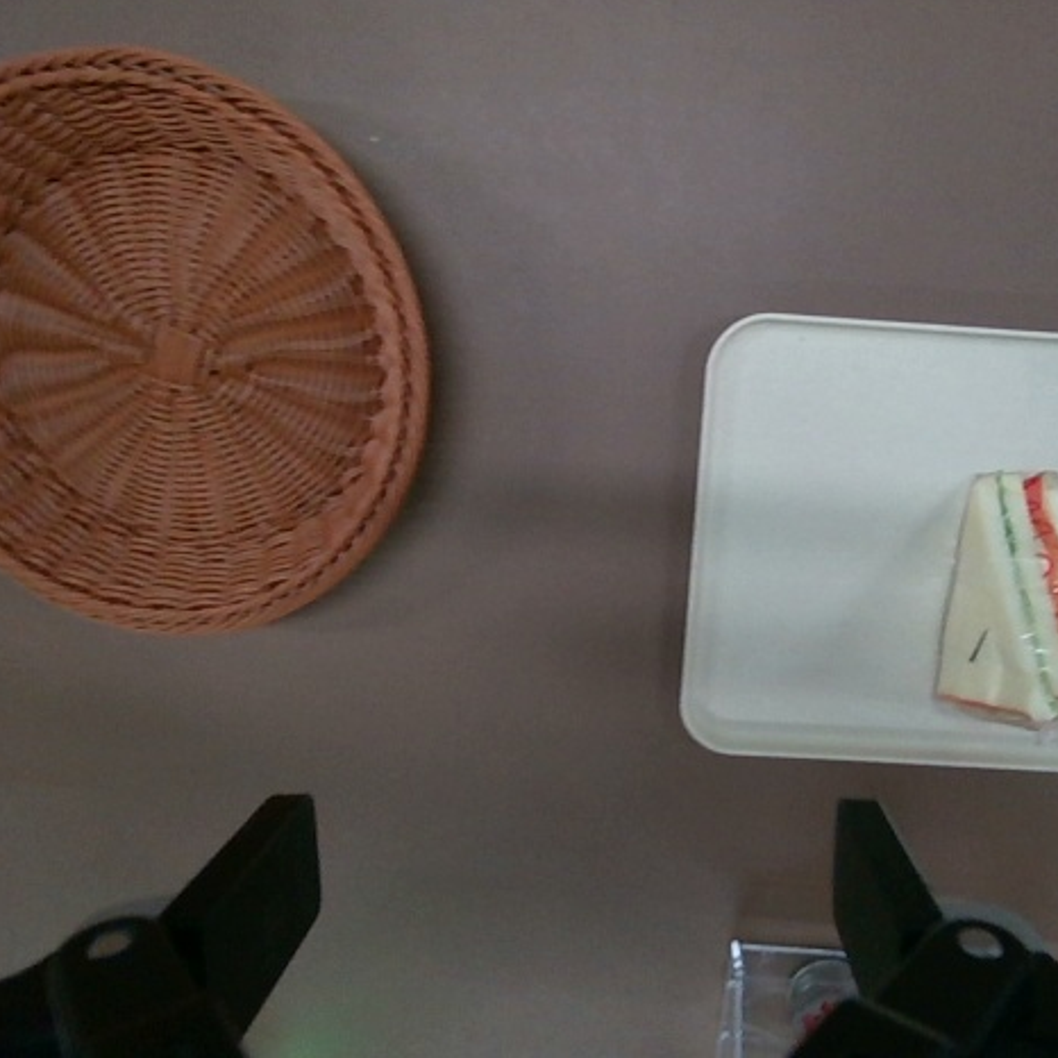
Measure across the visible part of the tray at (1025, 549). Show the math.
Real span ≈ 26.4 cm
Opposite edges: (1011, 765), (1040, 335)
Span in pixels = √((1040 − 1011)² + (765 − 335)²) = 431 px
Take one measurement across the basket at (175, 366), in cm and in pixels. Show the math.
Real span ≈ 28.9 cm
Opposite edges: (172, 57), (172, 632)
Span in pixels = 632 − 57 = 575 px
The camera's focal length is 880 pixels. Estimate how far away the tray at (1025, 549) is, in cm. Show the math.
Distance = focal length × real span / span in pixels = 880 × 26.4 / 431 = 53.9 cm
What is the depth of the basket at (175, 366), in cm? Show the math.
Distance = focal length × real span / span in pixels = 880 × 28.9 / 575 = 44.2 cm
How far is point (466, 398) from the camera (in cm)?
50.1
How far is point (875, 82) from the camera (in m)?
0.460
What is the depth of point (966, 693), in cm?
49.6
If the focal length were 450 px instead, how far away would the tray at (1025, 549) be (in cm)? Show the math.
Distance = focal length × real span / span in pixels = 450 × 26.4 / 431 = 27.6 cm
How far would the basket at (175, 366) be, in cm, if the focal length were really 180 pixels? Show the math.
Distance = focal length × real span / span in pixels = 180 × 28.9 / 575 = 9.0 cm
